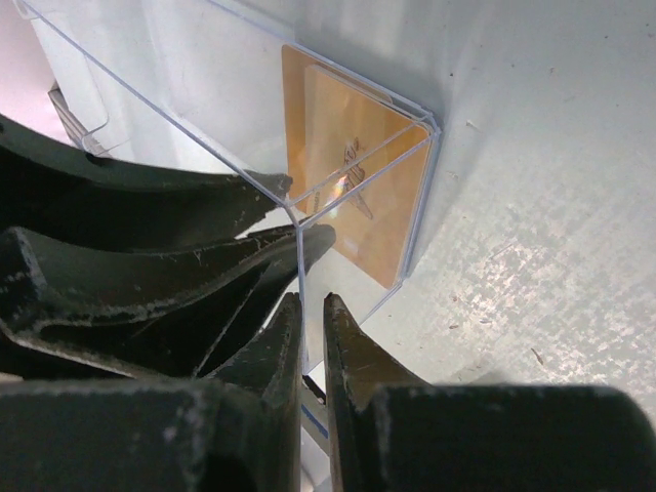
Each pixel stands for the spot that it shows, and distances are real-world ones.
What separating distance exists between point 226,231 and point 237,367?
0.106 meters

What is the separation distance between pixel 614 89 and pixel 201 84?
0.203m

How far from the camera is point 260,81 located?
0.648 ft

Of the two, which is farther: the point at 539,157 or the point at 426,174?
the point at 426,174

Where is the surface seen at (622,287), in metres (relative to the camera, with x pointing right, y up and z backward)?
(0.082, -0.012, -0.123)

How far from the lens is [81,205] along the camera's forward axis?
0.128 metres

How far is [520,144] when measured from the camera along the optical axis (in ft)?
0.401

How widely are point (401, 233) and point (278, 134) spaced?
0.079 meters

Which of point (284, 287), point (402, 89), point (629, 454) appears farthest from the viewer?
point (284, 287)

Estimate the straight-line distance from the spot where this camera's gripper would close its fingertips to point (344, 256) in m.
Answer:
0.072

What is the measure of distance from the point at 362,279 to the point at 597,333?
0.108 meters

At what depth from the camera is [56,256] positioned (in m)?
0.089

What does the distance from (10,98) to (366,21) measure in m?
0.612

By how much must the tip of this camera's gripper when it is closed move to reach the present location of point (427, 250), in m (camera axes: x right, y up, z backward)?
(0.044, 0.016, -0.028)

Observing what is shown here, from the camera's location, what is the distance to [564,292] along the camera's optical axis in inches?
5.47

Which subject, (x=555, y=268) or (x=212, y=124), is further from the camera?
(x=212, y=124)

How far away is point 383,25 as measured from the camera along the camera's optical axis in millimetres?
133

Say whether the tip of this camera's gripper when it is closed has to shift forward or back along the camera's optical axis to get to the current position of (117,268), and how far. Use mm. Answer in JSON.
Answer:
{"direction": "back", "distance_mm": 45}

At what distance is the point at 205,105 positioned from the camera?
0.826ft

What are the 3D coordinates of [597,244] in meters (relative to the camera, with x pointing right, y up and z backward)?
(0.074, 0.000, -0.122)

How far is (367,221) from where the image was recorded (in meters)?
0.187

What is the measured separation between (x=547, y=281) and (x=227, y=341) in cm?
11.0

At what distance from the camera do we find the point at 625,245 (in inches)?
4.56

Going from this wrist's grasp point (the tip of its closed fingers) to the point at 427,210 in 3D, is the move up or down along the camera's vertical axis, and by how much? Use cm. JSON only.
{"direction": "up", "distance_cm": 3.1}

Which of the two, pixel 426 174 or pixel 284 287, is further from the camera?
pixel 284 287

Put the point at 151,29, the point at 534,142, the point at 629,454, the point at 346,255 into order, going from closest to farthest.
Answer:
the point at 629,454
the point at 534,142
the point at 346,255
the point at 151,29

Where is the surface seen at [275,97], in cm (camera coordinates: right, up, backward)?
(-2.4, 6.6, -19.6)
